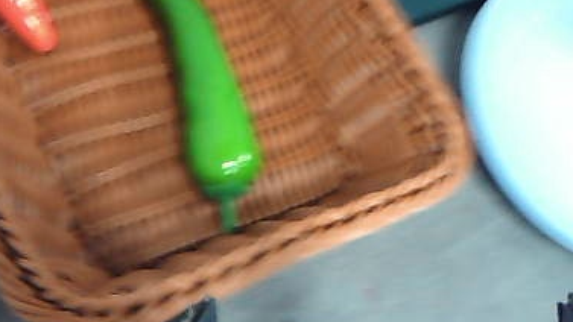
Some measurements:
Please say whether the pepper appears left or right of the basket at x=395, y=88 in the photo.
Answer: left
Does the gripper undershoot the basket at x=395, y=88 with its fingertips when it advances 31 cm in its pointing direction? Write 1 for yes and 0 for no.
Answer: 0
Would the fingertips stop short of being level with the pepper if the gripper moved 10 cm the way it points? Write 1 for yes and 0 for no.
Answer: 1
